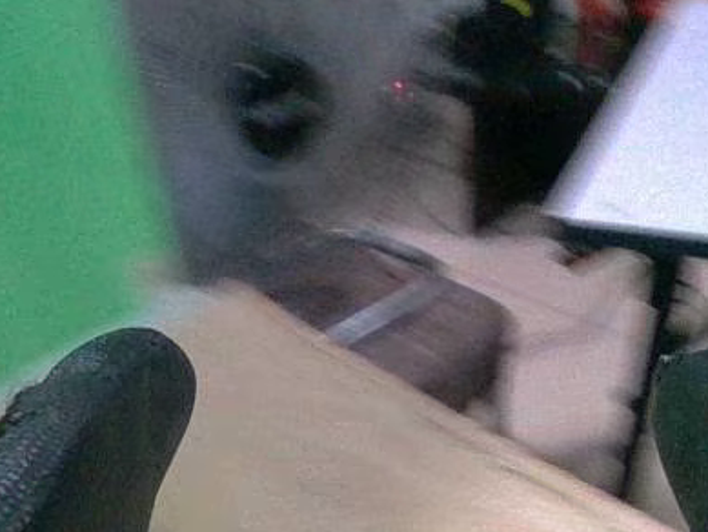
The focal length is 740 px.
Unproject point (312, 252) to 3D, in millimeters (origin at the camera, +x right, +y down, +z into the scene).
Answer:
(-49, -15, 889)

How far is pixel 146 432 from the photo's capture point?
0.274 feet

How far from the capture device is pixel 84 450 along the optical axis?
69 millimetres

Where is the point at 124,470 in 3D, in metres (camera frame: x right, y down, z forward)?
(-0.024, 0.022, 0.077)

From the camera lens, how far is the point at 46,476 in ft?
0.21

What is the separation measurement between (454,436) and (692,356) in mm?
204

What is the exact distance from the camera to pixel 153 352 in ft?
0.29

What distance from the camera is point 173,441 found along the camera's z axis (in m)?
0.10

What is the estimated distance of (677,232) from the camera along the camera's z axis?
1.421 ft

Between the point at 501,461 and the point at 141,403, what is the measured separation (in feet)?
0.70

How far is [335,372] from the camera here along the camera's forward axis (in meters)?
0.34

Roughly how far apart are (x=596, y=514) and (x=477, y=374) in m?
0.63

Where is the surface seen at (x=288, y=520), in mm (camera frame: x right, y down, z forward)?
(-23, 89, 256)

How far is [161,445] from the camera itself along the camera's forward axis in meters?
0.09

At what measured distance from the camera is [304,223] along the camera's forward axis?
2.752 feet
